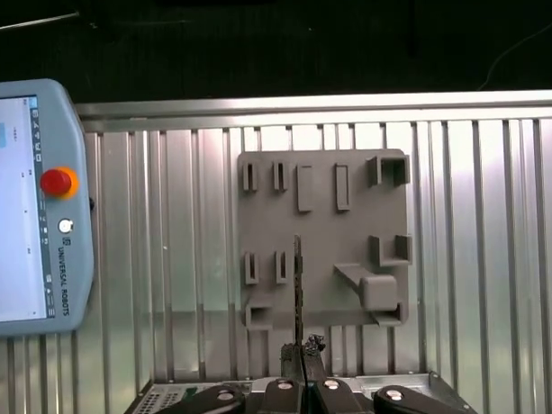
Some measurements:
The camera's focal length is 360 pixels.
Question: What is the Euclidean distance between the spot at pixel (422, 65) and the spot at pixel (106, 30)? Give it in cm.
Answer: Approximately 111.4 cm.

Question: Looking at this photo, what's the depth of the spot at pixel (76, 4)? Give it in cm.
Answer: Maybe 114.2 cm.

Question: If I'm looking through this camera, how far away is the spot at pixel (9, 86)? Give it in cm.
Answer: Estimated at 40.9 cm.

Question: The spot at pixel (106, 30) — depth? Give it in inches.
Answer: I'd say 48.3 in.

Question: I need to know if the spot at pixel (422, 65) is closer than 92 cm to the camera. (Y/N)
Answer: N

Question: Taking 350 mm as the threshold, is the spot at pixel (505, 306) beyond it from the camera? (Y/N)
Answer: Y

